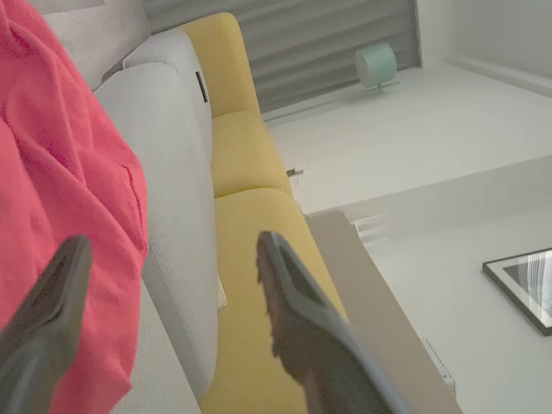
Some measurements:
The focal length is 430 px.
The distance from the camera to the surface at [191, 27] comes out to 2.76 m.
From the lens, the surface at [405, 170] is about 2.40 m away.
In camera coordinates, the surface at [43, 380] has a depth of 0.07 m.
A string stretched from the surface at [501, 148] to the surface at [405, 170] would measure 0.45 m.
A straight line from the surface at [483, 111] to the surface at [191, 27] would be 1.84 m long.
